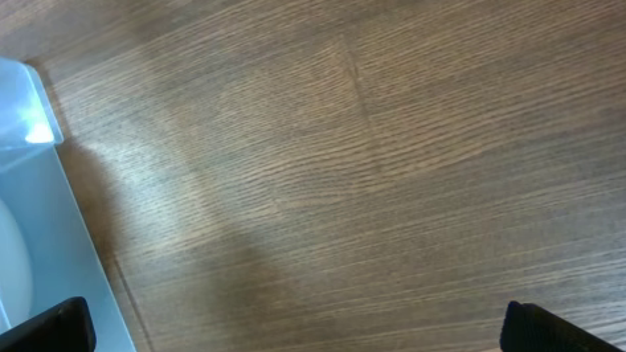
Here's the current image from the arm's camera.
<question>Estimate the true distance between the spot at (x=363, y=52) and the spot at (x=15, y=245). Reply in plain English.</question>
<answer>The real-world distance between the spot at (x=363, y=52) and the spot at (x=15, y=245) is approximately 9.7 inches.</answer>
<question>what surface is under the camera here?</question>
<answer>Brown wood-grain surface</answer>
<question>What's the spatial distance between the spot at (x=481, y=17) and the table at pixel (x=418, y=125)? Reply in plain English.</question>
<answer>In the real scene, the spot at (x=481, y=17) and the table at pixel (x=418, y=125) are separated by 2.9 inches, point to point.</answer>
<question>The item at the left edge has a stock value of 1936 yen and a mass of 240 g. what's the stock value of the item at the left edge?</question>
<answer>Its stock value is 1936 yen.</answer>
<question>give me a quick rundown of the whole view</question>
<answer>Most of the view is an empty brown wood-grain surface. A light blue, tray-like container is cut off by the left edge, with a pale rounded shape partly visible in it. Two dark gripper fingertips show at the bottom left and bottom right.</answer>
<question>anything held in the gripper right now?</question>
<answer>Nothing visible between the fingers</answer>
